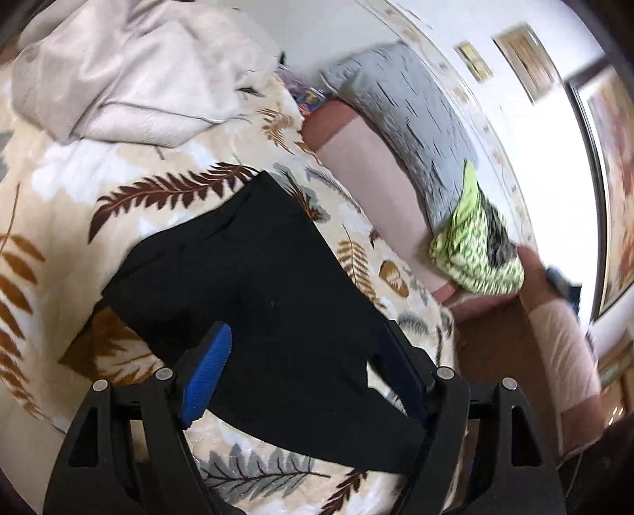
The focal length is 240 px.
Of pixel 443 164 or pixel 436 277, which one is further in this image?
pixel 436 277

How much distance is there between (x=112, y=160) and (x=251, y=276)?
0.581 feet

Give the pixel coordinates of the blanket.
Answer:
(59, 186)

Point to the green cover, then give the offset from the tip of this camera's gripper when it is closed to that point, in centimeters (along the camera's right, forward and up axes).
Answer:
(471, 254), offset (50.3, 47.7, 4.9)

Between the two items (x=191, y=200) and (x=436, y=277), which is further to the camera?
(x=436, y=277)

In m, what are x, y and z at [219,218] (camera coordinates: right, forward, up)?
(-0.082, 0.222, 0.039)

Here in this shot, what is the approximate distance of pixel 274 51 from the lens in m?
0.53

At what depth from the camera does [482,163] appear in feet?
2.39

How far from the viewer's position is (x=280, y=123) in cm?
48.5

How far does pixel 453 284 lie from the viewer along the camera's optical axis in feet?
2.51

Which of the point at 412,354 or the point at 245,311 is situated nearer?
the point at 412,354

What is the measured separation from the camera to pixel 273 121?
447 mm

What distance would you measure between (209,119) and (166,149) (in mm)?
59

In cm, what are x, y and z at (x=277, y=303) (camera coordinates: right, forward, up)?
(-2.7, 23.9, -4.4)

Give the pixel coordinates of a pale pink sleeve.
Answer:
[562,349]

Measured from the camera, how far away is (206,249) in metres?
0.20

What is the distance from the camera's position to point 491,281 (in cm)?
68.4

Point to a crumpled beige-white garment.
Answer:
(126, 79)

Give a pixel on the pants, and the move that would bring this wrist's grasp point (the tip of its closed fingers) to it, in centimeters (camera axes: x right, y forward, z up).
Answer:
(253, 293), offset (-4.6, 9.0, 0.3)

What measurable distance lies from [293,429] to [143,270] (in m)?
0.18

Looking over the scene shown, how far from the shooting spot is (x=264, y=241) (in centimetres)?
25.3

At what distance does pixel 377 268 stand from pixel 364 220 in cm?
14.5
